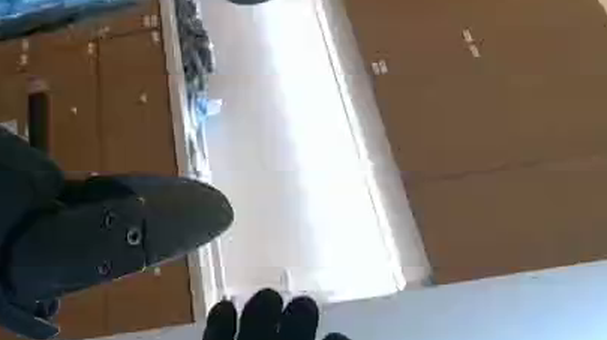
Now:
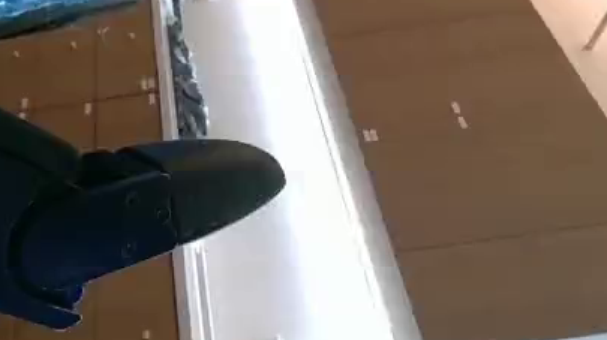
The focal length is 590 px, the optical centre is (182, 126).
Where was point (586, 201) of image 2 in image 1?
[600, 128]
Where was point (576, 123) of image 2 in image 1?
[592, 48]
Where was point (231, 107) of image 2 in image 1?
[237, 42]
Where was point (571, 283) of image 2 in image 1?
[582, 210]
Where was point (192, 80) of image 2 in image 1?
[196, 16]
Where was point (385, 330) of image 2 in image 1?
[393, 259]
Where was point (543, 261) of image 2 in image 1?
[554, 189]
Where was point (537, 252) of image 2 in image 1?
[548, 180]
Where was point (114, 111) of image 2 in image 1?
[117, 50]
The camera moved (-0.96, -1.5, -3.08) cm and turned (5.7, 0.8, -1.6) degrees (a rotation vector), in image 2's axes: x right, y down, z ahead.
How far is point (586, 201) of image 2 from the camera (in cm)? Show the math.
In image 1: (600, 128)
Lens distortion: too large to triangulate
Depth by eye ≈ 189.7 cm
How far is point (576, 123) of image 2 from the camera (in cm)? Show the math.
In image 1: (592, 48)
Lens distortion: too large to triangulate
Depth by eye ≈ 207.2 cm
